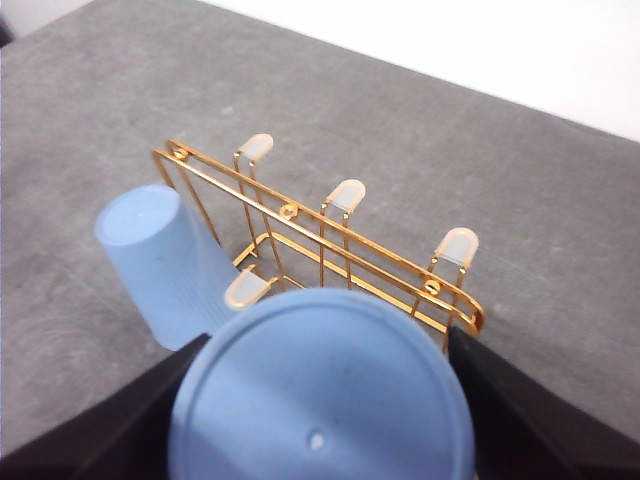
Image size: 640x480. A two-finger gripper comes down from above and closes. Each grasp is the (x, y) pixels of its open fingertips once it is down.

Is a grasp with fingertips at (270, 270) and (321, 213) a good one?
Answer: Yes

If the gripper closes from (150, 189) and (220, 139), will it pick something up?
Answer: No

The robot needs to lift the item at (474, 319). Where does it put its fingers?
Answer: [[266, 265], [374, 237]]

